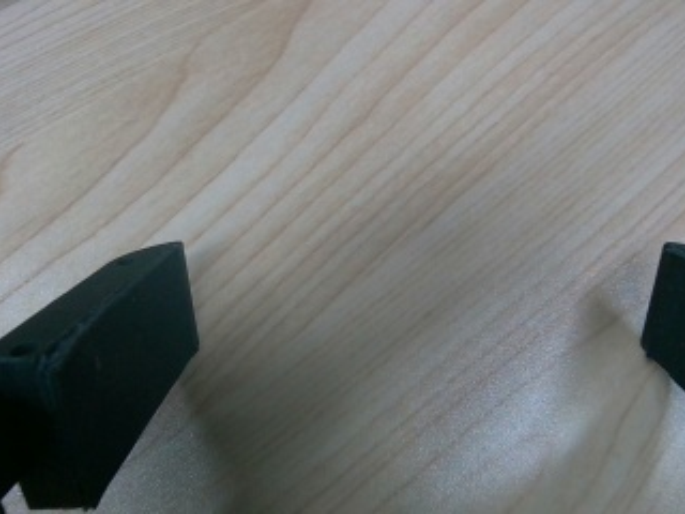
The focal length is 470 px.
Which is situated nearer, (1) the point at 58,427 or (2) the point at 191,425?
(1) the point at 58,427

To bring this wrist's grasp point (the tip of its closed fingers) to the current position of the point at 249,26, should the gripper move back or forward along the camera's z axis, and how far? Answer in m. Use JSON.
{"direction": "forward", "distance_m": 0.032}

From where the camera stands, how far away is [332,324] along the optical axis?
0.11 m

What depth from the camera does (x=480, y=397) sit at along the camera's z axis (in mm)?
98

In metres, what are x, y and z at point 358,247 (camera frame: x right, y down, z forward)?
(0.004, -0.002, 0.113)

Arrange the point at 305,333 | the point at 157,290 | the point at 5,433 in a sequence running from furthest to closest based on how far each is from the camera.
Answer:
the point at 305,333
the point at 157,290
the point at 5,433

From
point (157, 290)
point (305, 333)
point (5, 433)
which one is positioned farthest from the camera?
point (305, 333)

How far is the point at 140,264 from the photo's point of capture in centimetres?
8.0

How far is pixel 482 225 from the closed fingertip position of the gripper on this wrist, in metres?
0.02

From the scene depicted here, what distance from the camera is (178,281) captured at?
0.09 m

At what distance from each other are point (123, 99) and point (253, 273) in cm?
6.6

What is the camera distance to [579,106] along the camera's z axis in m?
0.13

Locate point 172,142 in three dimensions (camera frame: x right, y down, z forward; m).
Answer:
(-0.045, -0.030, 0.127)

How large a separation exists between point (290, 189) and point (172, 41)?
0.06 meters

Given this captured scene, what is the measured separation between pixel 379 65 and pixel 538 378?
0.10 metres

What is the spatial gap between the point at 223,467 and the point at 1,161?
98 mm

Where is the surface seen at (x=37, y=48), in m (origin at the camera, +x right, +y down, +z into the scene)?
(-0.089, -0.061, 0.143)

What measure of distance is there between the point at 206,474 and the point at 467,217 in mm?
82

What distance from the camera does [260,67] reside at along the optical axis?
13.7 cm

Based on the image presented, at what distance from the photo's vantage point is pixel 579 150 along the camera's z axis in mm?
121

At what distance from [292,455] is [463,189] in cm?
7.5

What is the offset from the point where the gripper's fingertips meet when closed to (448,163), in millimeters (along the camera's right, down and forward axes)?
(9, -32, 9)

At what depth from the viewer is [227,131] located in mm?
128

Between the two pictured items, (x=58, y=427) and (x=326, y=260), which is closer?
(x=58, y=427)

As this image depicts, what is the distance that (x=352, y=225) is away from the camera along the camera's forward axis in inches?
4.55

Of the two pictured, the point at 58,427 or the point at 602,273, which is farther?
the point at 602,273

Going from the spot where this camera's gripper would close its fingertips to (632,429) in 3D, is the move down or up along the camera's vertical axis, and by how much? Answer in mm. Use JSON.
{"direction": "down", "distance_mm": 29}
